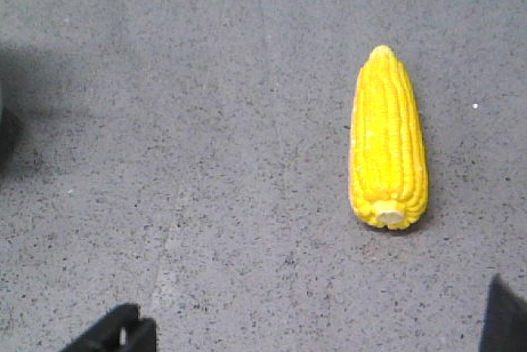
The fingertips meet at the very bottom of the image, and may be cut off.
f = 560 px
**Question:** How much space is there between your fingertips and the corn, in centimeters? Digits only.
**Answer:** 24.9

